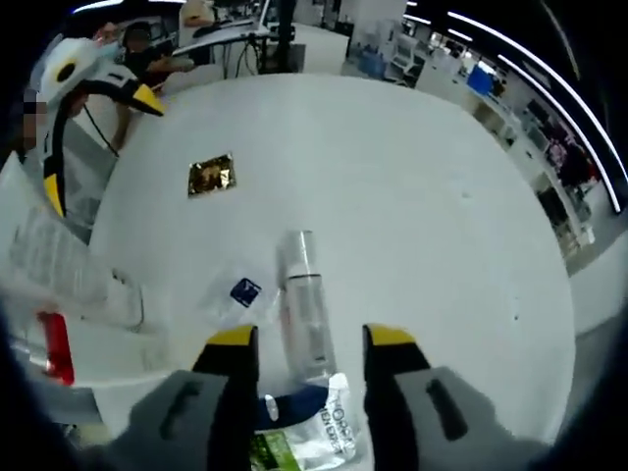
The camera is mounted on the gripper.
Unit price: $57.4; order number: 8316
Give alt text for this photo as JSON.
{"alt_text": "Fisheye view of a white table holding a clear bottle and several small packets, with yellow-tipped gripper fingers in the foreground and a busy workspace behind."}
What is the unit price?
$57.4
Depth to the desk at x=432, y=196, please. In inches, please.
10.3in
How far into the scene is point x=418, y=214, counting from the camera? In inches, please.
9.5in
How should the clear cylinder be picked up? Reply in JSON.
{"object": "clear cylindrical bottle", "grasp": "close the fingers across its narrow width, near the middle", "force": "gentle, in case it dents or slips", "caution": "avoid catching the packet by its near end"}
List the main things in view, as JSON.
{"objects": ["white table", "clear cylindrical bottle", "small gold packet", "clear packet with a dark blue square", "white, blue and green packet", "white bag-like item with a red part", "gripper fingers with yellow tips", "second gripper"]}
